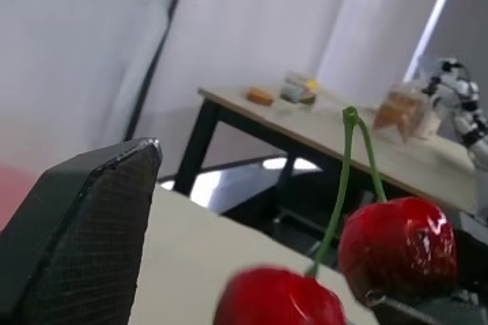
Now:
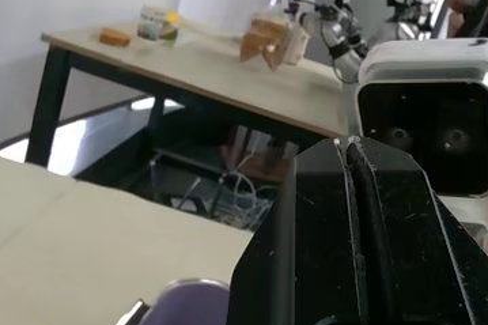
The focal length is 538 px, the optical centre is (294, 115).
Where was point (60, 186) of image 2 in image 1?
[207, 216]
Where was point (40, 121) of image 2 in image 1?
[186, 166]
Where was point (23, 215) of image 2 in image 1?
[176, 236]
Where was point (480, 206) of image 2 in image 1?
out of view
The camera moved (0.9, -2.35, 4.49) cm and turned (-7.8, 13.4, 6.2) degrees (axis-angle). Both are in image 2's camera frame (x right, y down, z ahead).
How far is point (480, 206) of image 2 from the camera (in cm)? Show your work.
Match in image 1: out of view, so can't triangulate
Estimated depth: about 17.4 cm
